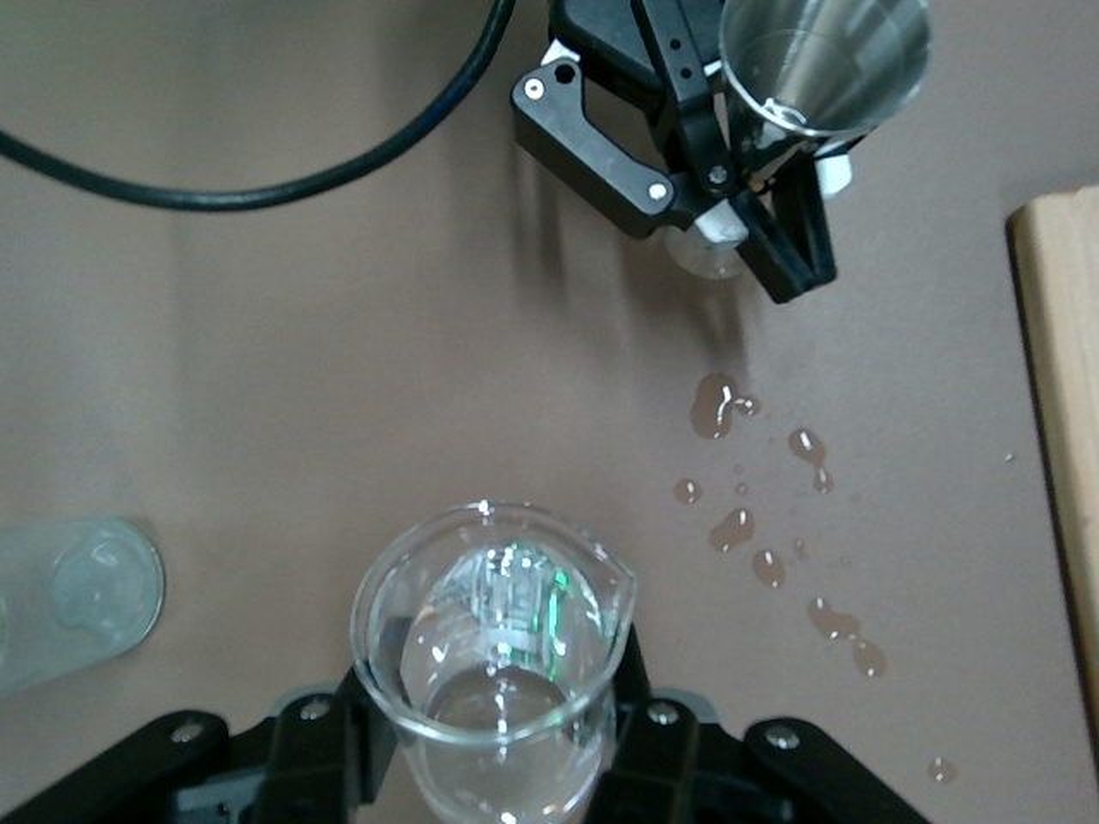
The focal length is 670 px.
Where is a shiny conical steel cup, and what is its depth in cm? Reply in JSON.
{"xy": [818, 69], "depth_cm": 18.5}
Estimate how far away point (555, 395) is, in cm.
30.5
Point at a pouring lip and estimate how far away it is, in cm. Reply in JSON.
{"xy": [399, 711], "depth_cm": 12.3}
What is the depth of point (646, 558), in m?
0.29
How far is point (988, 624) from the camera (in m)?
0.27
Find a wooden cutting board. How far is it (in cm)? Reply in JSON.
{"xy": [1055, 230], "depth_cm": 25.6}
